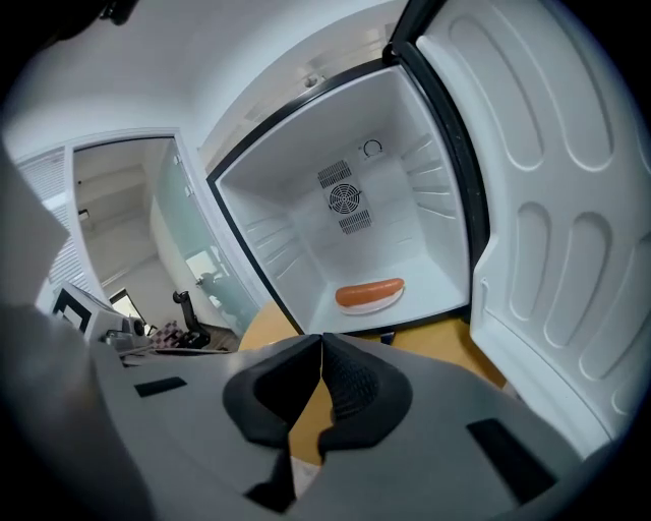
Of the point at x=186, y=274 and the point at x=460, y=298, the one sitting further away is the point at x=186, y=274.
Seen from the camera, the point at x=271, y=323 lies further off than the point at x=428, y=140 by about 0.43 meters.
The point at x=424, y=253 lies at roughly 0.41 meters from the camera.
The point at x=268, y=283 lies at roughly 0.33 meters from the camera.
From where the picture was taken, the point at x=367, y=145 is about 0.33 meters away.
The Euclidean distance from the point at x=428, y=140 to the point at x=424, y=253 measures 0.32 meters.
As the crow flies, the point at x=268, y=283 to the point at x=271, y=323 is 0.36 meters.
